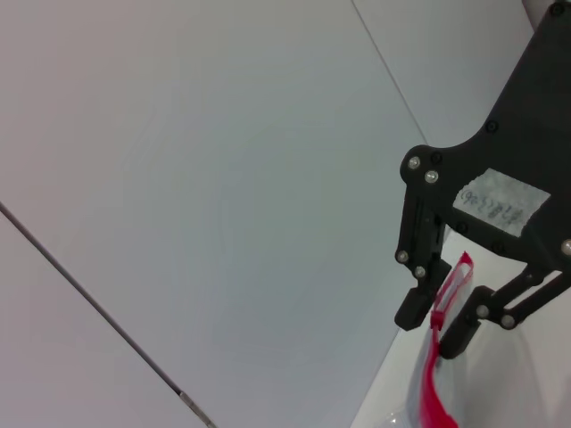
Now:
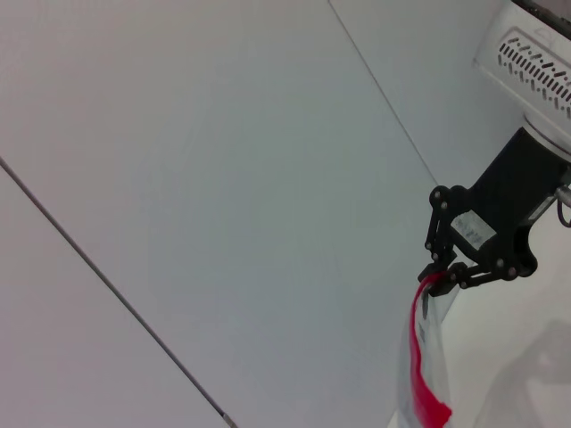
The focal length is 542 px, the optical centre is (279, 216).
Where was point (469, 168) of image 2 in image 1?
[455, 112]
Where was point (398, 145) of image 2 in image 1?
[379, 83]
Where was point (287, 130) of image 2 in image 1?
[253, 57]
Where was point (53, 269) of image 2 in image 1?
out of view
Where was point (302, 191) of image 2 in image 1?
[272, 131]
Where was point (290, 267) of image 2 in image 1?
[258, 220]
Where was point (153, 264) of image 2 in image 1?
[88, 215]
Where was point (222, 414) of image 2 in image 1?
[179, 392]
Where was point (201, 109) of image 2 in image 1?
[146, 24]
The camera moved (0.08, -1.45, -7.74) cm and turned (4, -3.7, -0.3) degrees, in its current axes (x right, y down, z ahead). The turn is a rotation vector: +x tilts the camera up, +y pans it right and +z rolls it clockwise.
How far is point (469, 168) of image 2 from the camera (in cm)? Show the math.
Match in image 1: (455, 112)
Lens distortion: small
Without the rotation = (455, 112) rotated by (-4, 3.7, 0.3) degrees = (493, 150)
Parallax in x = 493 - 469 = 24 px
Pixels from centre = 493 - 279 = 214 px
Depth = (focal length * move right - pixels from centre * move ahead) / parallax = (542 * 0.08 - 214 * (-7.74)) / 24 = (43.36 - (-1656.36)) / 24 = 1699.72 / 24 = 70.8 cm
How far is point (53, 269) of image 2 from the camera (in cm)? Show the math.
Match in image 1: out of view, so can't triangulate
Depth ~ 39.0 cm
